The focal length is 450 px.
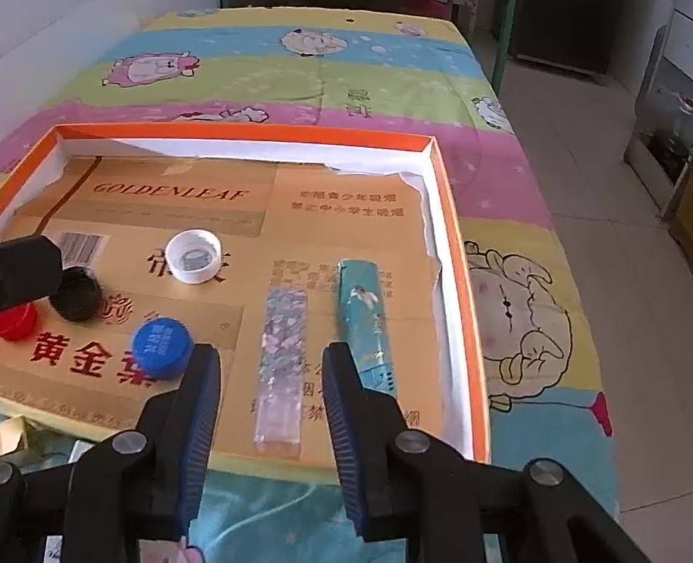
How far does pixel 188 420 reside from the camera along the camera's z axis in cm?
8.7

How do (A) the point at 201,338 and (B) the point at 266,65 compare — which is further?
(B) the point at 266,65

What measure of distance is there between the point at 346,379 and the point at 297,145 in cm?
23.9

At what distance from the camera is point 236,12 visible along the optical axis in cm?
60.9

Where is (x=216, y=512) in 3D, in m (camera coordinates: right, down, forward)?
(-0.050, 0.097, 0.163)

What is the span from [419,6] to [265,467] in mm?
1896

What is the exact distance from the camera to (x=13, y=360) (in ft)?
0.63

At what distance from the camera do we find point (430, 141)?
30.4 centimetres

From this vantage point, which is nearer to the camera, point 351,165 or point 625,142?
point 351,165

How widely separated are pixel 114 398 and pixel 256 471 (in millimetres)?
81

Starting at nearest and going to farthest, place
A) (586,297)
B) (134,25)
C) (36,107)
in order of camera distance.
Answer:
1. (36,107)
2. (134,25)
3. (586,297)

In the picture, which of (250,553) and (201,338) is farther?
(201,338)

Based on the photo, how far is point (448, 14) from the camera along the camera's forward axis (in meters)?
1.59

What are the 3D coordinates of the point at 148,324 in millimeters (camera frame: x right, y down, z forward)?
(-96, 22, 204)

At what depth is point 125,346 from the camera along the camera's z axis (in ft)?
0.68

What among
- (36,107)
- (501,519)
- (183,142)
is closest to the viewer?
(501,519)

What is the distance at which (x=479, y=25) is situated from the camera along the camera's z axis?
2.09 m

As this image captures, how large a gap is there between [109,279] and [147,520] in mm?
199

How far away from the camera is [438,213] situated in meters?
0.28

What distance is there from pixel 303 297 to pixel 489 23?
98.05 inches

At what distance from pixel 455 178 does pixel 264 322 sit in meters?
0.19

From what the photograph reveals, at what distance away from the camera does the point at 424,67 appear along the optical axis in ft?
1.57

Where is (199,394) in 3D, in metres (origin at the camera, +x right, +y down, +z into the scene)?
(-0.032, 0.026, 0.096)
